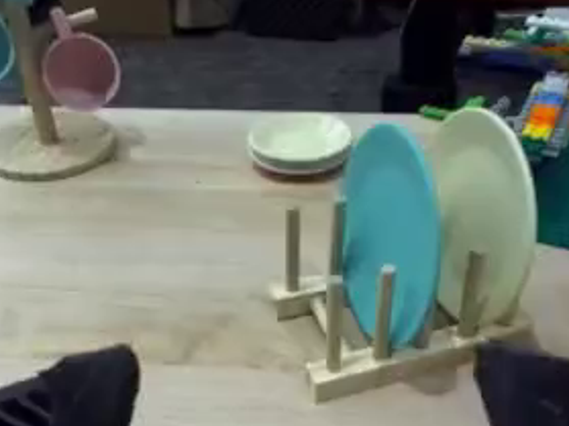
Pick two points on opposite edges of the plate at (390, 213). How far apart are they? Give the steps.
Physical size ≈ 10.9 cm
Edge pixels: (391, 125), (391, 345)
Size in pixels = 345 - 125 = 220 px
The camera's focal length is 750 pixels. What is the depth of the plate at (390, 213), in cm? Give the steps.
Distance from the camera = focal length × physical size / size in pixels = 750 × 10.9 / 220 = 37.2 cm
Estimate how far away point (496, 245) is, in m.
0.373
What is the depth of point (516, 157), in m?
0.350
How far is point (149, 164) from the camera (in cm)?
57.4
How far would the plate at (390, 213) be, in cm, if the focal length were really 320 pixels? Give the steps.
Distance from the camera = focal length × physical size / size in pixels = 320 × 10.9 / 220 = 15.9 cm
